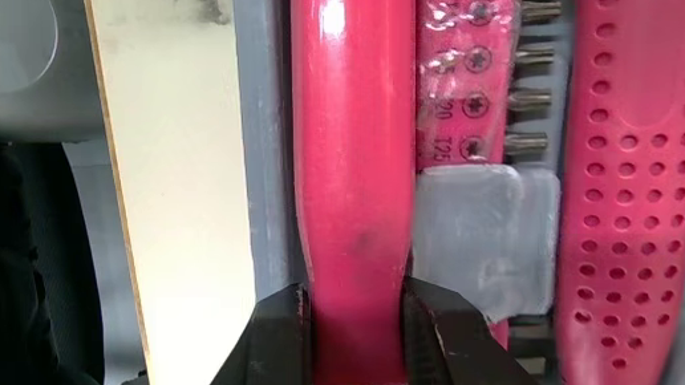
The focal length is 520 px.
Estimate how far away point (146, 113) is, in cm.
13.3
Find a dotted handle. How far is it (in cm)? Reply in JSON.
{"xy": [621, 161], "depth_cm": 9.1}
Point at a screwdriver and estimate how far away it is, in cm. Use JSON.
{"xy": [349, 134], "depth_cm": 8.2}
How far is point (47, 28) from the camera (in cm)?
21.1
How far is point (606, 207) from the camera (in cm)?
9.4
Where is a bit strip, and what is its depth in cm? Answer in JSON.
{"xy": [485, 56], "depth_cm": 9.3}
